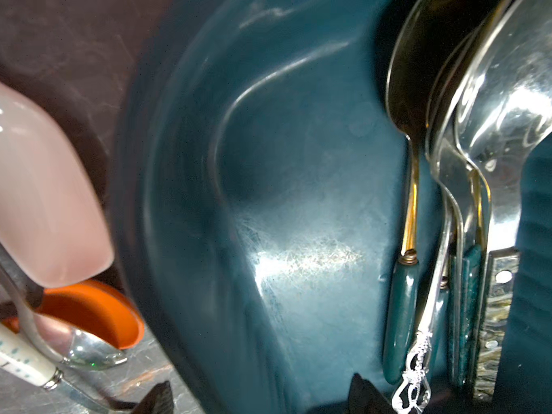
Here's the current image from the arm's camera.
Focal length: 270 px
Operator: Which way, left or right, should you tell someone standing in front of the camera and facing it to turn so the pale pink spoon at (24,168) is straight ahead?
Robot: Right
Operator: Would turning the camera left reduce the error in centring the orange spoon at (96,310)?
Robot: Yes
